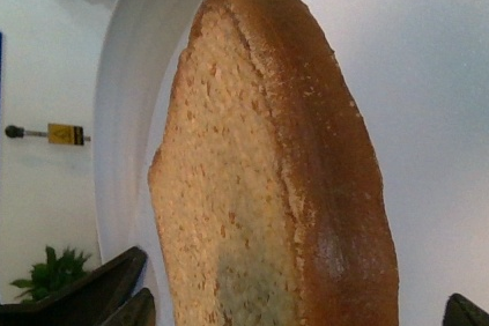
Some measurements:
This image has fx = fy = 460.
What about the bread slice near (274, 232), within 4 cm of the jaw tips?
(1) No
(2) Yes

(2) Yes

